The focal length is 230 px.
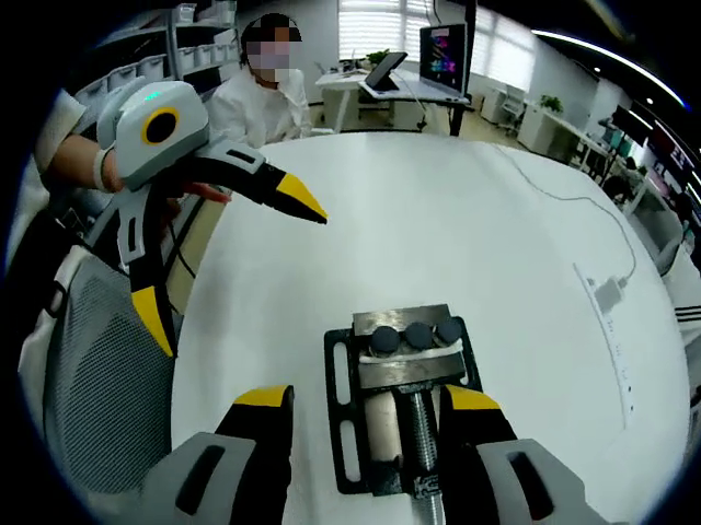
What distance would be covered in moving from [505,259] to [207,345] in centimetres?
37.5

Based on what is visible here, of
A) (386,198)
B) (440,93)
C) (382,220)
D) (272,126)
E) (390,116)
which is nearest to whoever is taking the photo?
(382,220)

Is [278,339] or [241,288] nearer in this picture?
[278,339]

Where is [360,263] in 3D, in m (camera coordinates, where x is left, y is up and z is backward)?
(0.000, 0.016, -0.264)

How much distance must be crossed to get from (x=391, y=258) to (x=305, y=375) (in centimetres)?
15.8

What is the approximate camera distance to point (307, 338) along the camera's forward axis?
212mm

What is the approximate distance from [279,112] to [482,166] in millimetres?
740

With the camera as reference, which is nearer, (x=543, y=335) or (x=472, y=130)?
(x=543, y=335)

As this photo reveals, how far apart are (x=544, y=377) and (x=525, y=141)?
12.622 feet

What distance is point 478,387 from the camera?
173mm

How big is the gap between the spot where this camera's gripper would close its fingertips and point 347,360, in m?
0.076

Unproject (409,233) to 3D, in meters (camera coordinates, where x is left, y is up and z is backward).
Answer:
(-0.061, 0.056, -0.291)

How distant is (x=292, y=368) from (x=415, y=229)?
22.2 cm

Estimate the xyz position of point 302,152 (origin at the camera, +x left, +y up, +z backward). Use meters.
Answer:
(0.128, 0.273, -0.444)

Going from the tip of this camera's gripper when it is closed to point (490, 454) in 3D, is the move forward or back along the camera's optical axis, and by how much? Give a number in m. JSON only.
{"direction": "back", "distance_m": 0.078}

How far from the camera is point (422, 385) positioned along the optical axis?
5.85 inches

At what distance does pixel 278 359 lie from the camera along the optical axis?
0.200 m

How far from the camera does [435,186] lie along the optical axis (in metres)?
0.357

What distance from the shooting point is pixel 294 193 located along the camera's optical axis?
0.528 ft

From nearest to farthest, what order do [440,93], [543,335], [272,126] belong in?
[543,335] < [440,93] < [272,126]

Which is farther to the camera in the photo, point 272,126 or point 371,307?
point 272,126

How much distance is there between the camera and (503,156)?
0.467m

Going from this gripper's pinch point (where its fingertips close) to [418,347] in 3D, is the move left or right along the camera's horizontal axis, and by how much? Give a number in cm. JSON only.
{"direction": "right", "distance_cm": 3.4}

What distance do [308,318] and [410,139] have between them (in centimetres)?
48.6

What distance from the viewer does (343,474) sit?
13.6cm

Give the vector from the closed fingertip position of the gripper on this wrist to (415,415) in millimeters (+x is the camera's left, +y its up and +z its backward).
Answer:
(-34, -35, -15)

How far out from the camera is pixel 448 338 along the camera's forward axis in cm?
14.5
